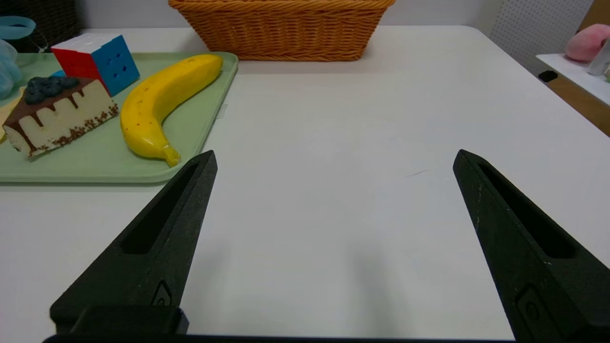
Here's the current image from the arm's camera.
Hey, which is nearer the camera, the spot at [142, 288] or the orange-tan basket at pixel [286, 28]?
The spot at [142, 288]
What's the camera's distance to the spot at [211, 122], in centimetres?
About 33 cm
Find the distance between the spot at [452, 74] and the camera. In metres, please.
About 0.42 m
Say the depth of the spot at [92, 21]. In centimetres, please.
About 58 cm
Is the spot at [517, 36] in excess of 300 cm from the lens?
No
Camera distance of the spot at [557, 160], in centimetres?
About 28 cm
